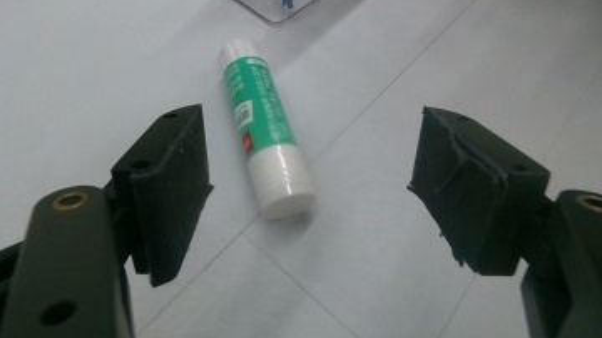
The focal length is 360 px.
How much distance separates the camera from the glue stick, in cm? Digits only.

15.6

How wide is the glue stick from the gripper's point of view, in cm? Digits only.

2.3

